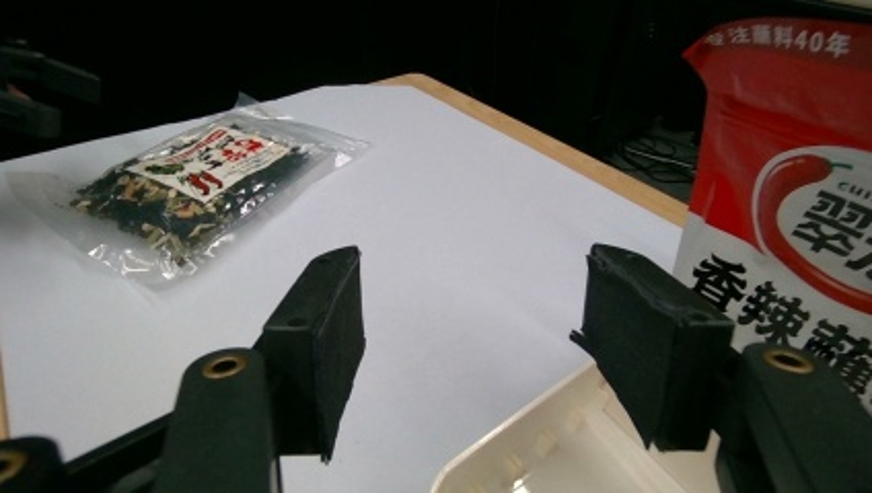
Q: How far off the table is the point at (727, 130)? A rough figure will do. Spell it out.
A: seventeen centimetres
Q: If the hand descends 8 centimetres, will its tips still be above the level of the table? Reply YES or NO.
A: YES
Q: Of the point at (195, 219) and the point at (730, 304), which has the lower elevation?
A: the point at (195, 219)
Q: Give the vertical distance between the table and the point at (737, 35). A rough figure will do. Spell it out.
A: twenty-one centimetres
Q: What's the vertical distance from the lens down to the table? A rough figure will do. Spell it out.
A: twenty-six centimetres
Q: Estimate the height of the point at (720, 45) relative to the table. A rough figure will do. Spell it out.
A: twenty centimetres
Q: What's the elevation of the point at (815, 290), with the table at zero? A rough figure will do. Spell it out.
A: thirteen centimetres
